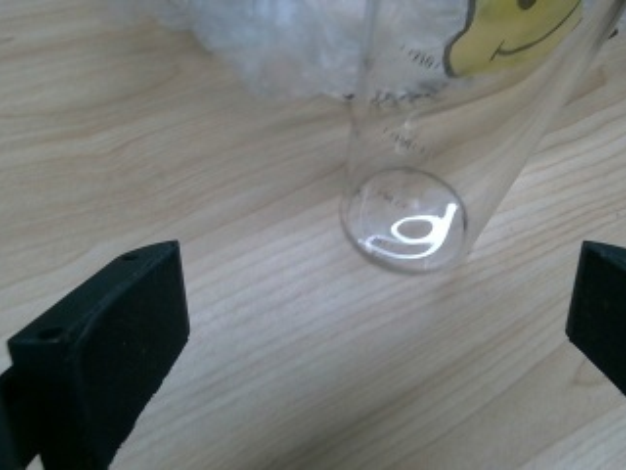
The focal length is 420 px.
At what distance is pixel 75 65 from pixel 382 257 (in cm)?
19.1

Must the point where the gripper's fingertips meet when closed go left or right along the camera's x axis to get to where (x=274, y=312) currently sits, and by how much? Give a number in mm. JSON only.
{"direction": "left", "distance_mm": 30}

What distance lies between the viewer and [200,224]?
6.95 inches

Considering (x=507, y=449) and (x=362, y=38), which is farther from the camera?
(x=362, y=38)

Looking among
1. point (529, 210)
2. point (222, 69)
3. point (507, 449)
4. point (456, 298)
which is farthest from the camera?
point (222, 69)

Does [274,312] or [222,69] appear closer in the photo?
[274,312]

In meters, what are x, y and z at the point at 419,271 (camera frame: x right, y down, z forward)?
(0.042, 0.014, 0.167)

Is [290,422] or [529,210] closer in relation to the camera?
[290,422]

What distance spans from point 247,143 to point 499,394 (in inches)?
5.85

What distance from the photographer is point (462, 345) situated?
15.1 cm

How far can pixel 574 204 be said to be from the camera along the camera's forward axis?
0.187 meters

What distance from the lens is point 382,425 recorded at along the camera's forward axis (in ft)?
0.448

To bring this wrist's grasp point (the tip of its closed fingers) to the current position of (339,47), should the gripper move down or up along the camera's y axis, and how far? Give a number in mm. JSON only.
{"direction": "up", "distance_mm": 84}

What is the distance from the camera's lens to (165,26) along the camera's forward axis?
24.6 centimetres

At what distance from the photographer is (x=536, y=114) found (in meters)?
0.208

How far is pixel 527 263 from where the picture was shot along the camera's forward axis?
0.559 feet

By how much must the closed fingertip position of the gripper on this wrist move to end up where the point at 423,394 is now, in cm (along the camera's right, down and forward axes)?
(2.2, 4.8, 3.0)

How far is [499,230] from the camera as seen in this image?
0.179 meters

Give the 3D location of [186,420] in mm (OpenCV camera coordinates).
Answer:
(-40, 59, 137)

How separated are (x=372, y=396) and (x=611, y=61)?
249mm

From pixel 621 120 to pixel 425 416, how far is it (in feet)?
0.637

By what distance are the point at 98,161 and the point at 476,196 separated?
17.0 cm

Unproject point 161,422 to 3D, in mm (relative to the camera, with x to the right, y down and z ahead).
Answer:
(-48, 59, 136)

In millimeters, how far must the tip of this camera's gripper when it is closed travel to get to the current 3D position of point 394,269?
59

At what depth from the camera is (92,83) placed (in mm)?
220

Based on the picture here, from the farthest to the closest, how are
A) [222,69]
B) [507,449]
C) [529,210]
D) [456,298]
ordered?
[222,69], [529,210], [456,298], [507,449]

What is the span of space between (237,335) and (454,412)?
0.258 ft
